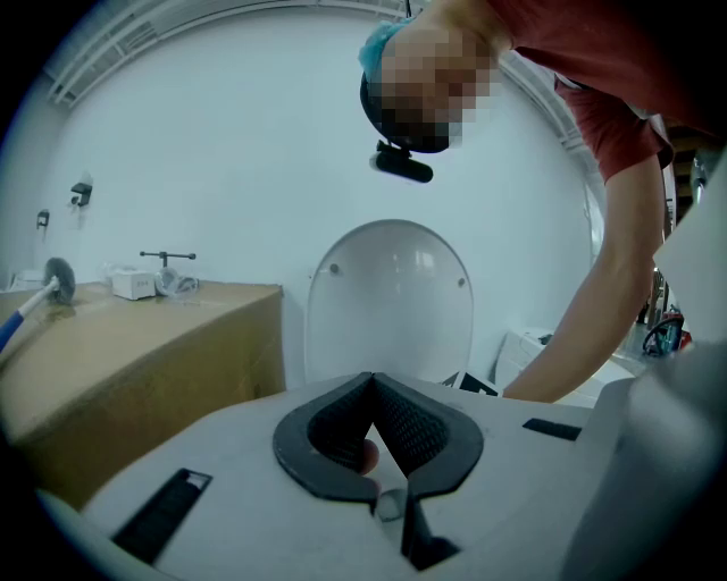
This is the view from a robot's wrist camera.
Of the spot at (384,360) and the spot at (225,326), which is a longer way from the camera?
spot at (384,360)
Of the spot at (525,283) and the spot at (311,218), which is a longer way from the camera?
spot at (525,283)
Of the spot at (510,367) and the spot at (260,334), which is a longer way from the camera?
spot at (510,367)
